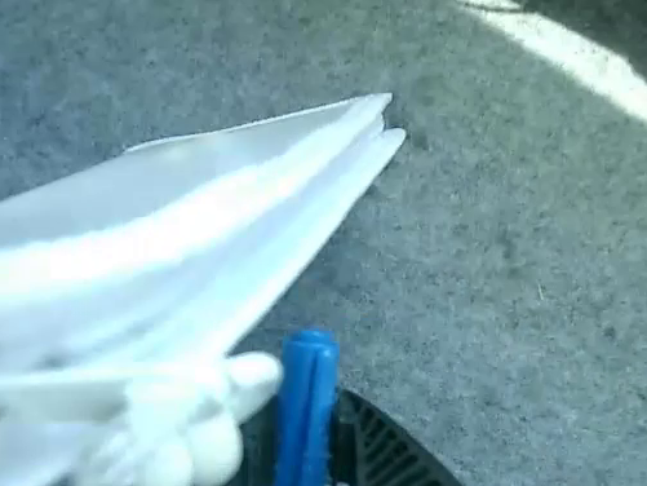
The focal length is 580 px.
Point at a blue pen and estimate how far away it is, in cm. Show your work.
Position in the image: (306, 400)
Endpoints: (275, 469), (327, 476)
Apparent size = sqrt((327 - 275)^2 + (476 - 469)^2) = 52 px
True size ≈ 1.1 cm
Depth = focal length * true size / apparent size = 580 * 1.1 / 52 = 12.3 cm
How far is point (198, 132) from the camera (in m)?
0.30
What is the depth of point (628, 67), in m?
0.28
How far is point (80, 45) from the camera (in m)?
0.32
